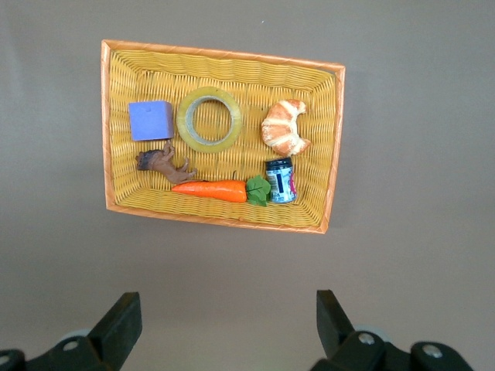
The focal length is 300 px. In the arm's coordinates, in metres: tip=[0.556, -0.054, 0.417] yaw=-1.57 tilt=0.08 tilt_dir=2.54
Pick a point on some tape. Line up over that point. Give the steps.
Tape: pixel (209, 93)
Going straight down, the gripper lands at: (251, 180)
Offset right in the image ≈ -0.068 m
Offset up in the image ≈ 0.153 m
Image right, in the arm's axes = (cos(yaw), sin(yaw)) = (cos(-1.57), sin(-1.57)) = (0.001, -1.000)
Image up, in the arm's axes = (-sin(yaw), cos(yaw)) = (1.000, 0.001)
Move = offset right × image right + offset up × image up = -0.068 × (0.001, -1.000) + 0.153 × (1.000, 0.001) = (0.153, 0.068) m
Target = tip + move = (0.556, -0.054) + (0.153, 0.068) = (0.709, 0.014) m
Distance to move = √(0.153² + 0.068²) = 0.167 m
Lined up before the move (within 0.02 m)? 0.167 ≥ 0.02, so no
